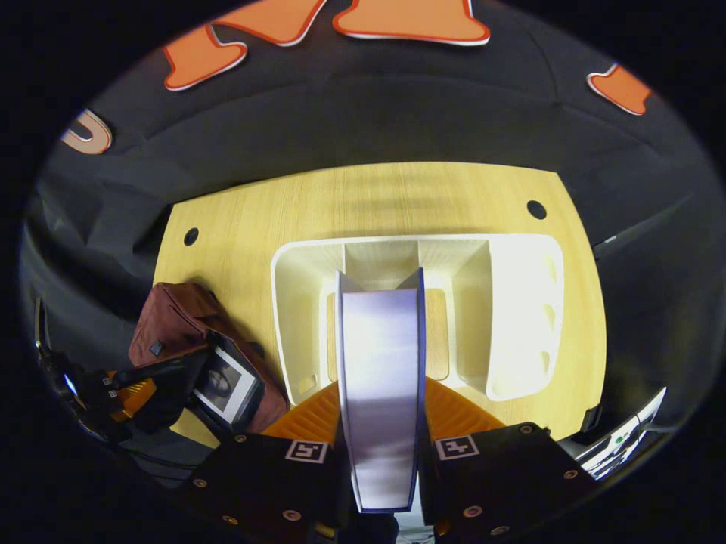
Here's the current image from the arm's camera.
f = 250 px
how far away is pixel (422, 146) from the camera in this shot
14.8 inches
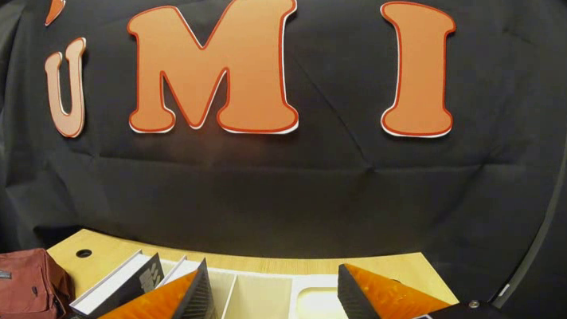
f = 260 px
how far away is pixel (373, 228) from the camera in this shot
21.8 inches
